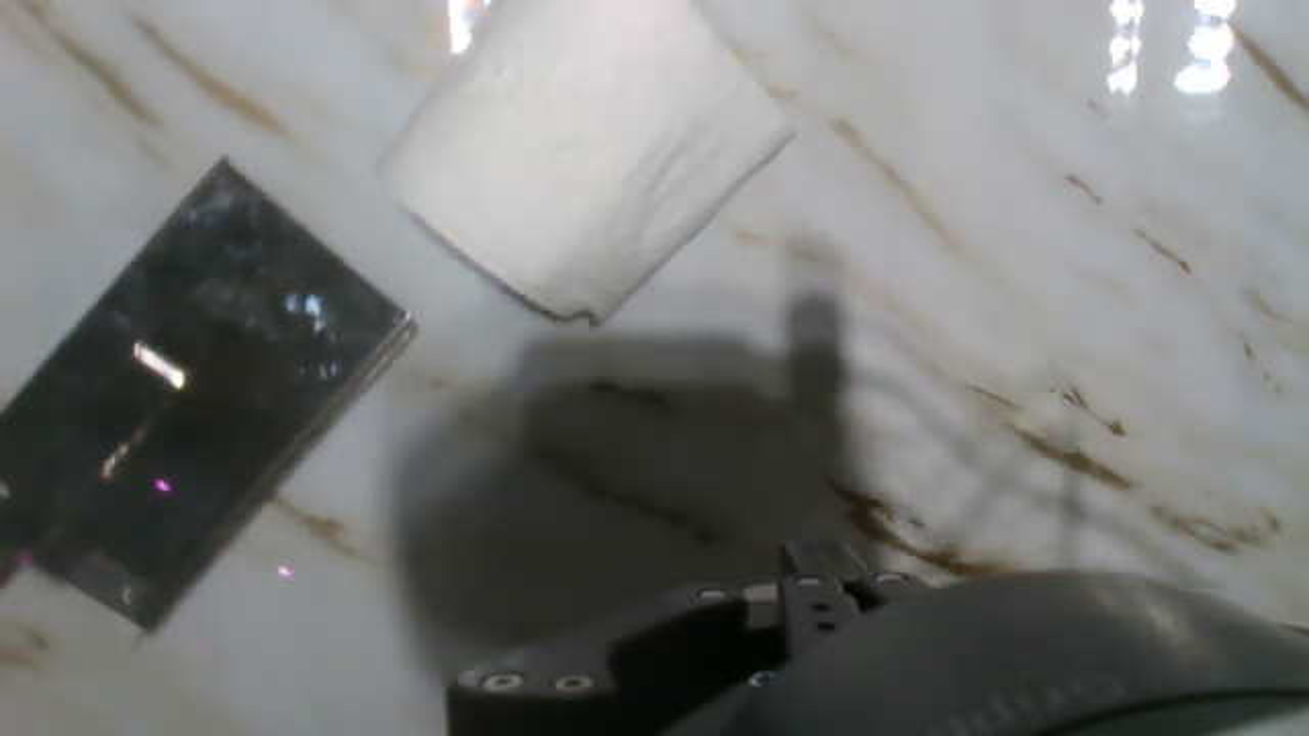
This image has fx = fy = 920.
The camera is 40.8 cm above the table.
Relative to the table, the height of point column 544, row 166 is 9.1 cm.
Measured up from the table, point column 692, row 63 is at 8.5 cm.
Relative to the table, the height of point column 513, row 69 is 8.8 cm.
